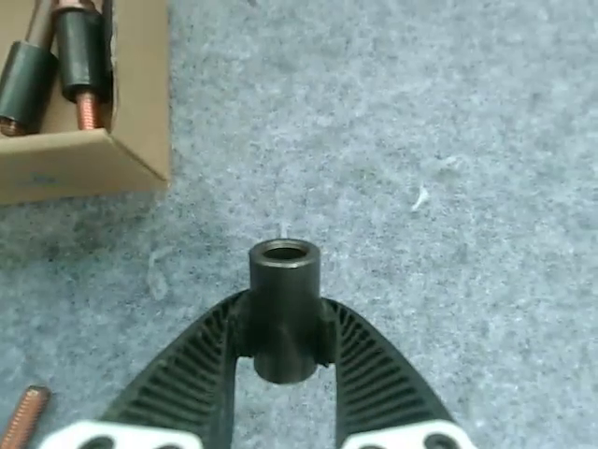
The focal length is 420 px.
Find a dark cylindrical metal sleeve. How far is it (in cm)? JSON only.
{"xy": [285, 301], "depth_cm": 10.7}
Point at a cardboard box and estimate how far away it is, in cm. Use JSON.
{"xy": [63, 161], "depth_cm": 14.1}
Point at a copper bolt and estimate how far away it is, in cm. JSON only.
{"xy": [35, 397], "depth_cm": 16.0}
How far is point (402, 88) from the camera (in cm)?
18.3
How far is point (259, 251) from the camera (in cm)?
11.4
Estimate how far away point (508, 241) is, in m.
0.17
